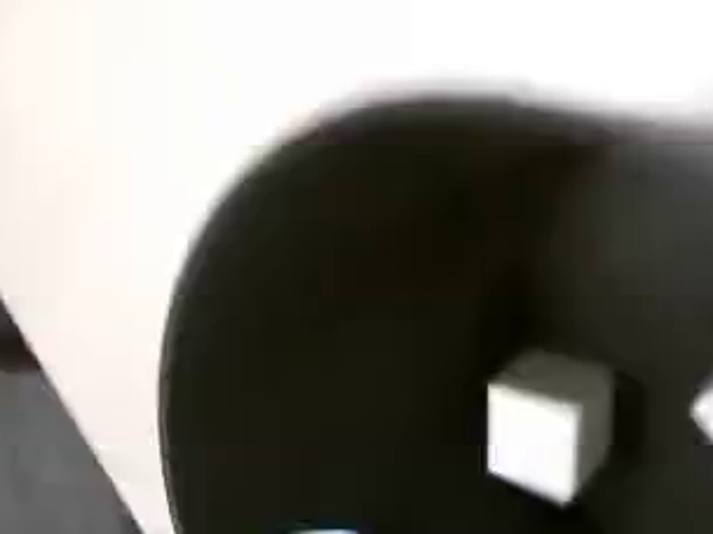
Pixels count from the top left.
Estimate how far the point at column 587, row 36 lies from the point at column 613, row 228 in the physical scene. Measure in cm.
Around 3.6 cm
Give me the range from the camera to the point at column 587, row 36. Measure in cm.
Around 22.8 cm
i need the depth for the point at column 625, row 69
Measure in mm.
Around 224 mm
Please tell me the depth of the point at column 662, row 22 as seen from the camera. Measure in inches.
Around 8.5 in
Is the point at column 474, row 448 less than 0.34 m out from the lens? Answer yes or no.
Yes
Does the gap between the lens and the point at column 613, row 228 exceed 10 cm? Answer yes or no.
Yes
